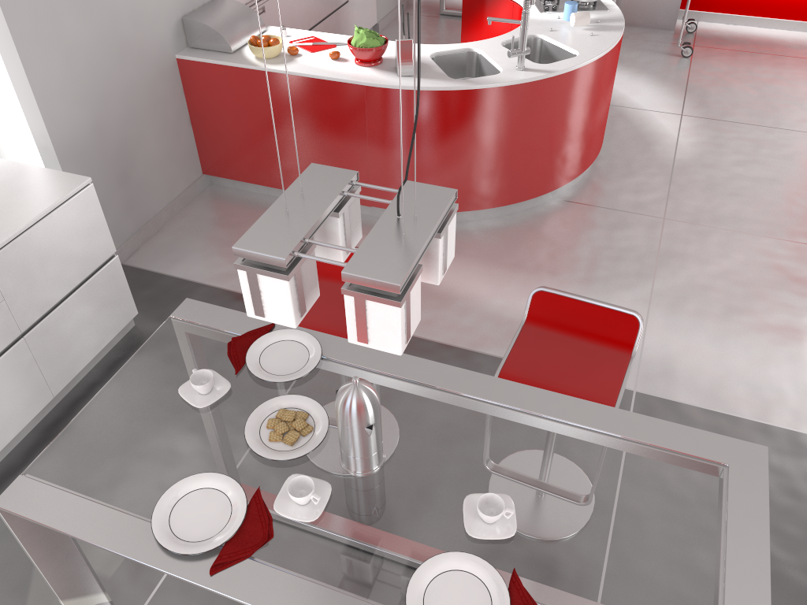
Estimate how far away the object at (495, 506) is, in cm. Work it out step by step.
Edges: (476, 510), (513, 510)
Real span ≈ 8.3 cm
Span in the image = 513 - 476 = 37 px
Focal length ≈ 700 px
Distance = focal length * real span / span in the image = 700 * 8.3 / 37 = 157.0 cm
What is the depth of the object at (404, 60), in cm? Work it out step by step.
Edges: (403, 39), (405, 76)
Real span ≈ 20.1 cm
Span in the image = sqrt((405 - 403)^2 + (76 - 39)^2) = 37 px
Distance = focal length * real span / span in the image = 700 * 20.1 / 37 = 380.3 cm
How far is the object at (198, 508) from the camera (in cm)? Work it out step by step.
Edges: (152, 514), (245, 513)
Real span ≈ 21.4 cm
Span in the image = sqrt((245 - 152)^2 + (514 - 513)^2) = 93 px
Distance = focal length * real span / span in the image = 700 * 21.4 / 93 = 161.1 cm
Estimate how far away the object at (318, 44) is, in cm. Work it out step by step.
Edges: (290, 44), (345, 43)
Real span ≈ 32.5 cm
Span in the image = sqrt((345 - 290)^2 + (44 - 43)^2) = 55 px
Distance = focal length * real span / span in the image = 700 * 32.5 / 55 = 413.6 cm
